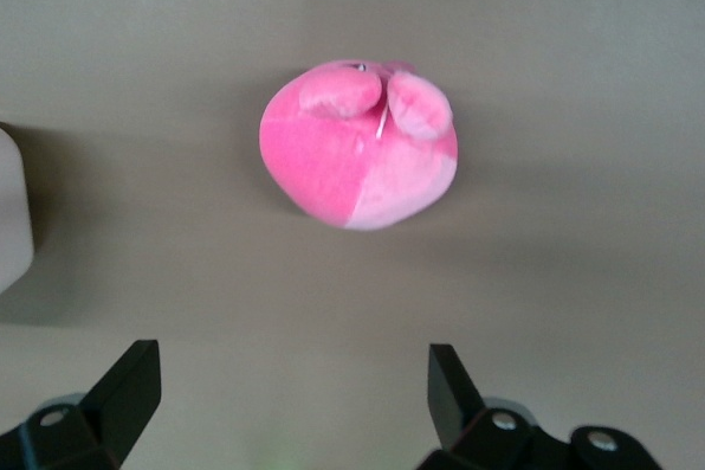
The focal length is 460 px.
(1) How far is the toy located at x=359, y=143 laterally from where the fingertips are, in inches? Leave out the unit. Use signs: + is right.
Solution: 1.4
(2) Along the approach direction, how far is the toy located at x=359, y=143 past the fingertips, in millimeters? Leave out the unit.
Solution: 203
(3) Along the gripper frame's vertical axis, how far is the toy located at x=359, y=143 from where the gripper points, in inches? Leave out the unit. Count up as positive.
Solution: 2.8
